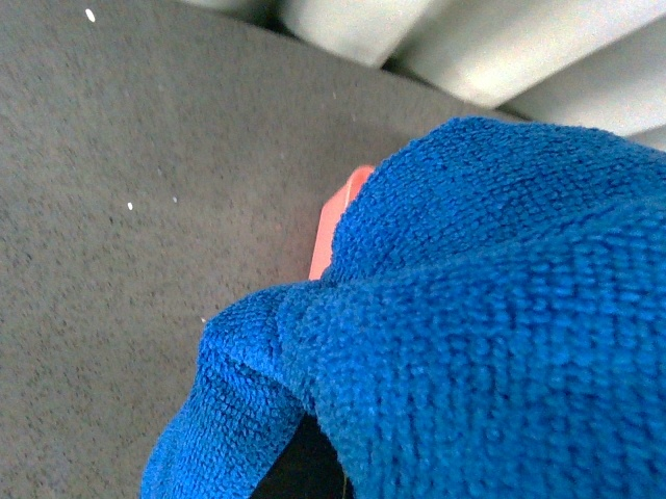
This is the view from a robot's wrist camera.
[INFO] pixel column 267, row 234 depth estimate: 16 inches
[INFO] distance from the desktop near column 126, row 261 to pixel column 57, row 54: 7 inches
[INFO] viewer distance to the desktop near column 126, row 261: 14 inches
[INFO] pixel column 19, row 24 depth from viewpoint: 13 inches
[INFO] foreground pick, pixel column 450, row 111 vs pixel column 142, row 177: pixel column 142, row 177
